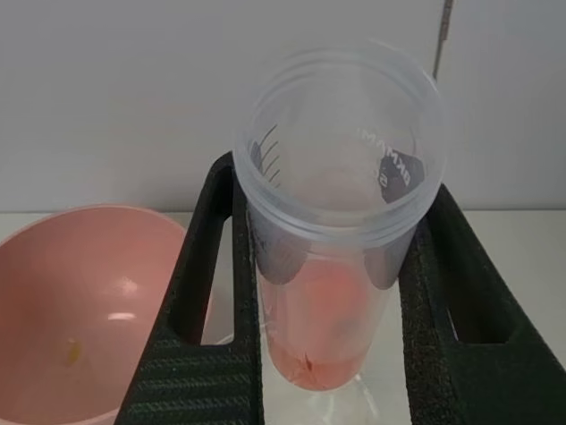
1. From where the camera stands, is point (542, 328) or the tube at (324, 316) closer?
tube at (324, 316)
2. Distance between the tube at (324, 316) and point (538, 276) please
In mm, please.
351
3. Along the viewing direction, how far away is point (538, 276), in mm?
420
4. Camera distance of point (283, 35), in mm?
358
